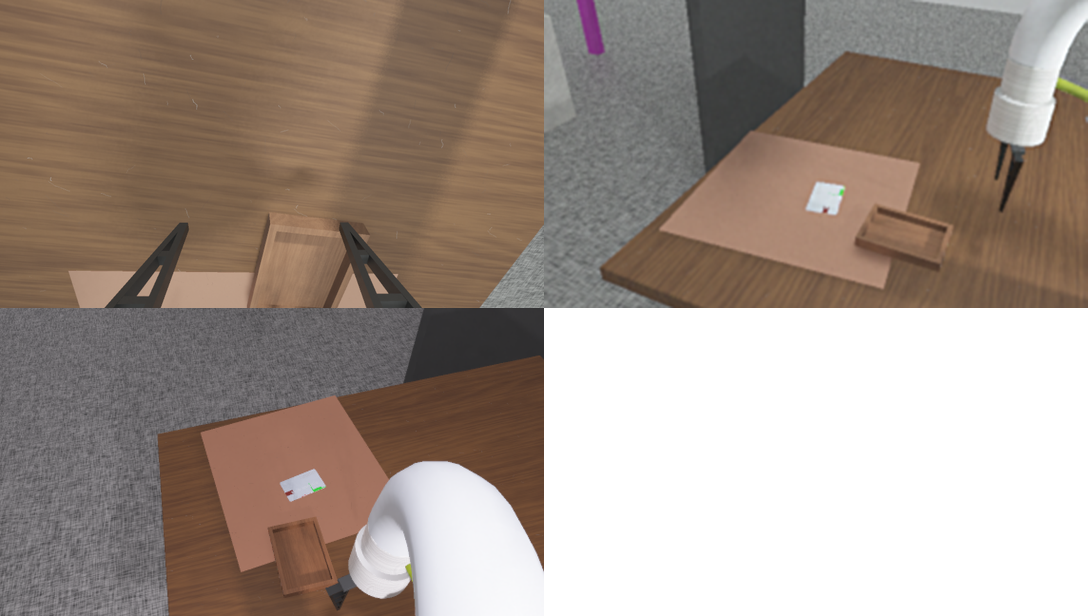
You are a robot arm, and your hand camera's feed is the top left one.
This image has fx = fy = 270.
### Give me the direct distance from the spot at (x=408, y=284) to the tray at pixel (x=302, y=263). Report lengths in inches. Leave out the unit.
5.5

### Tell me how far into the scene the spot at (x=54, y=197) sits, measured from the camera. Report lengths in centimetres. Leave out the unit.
23.6

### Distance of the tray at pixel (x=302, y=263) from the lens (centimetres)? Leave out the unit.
28.8

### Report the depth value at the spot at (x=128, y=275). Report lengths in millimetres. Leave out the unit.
281

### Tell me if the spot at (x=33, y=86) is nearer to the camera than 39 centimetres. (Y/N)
Y

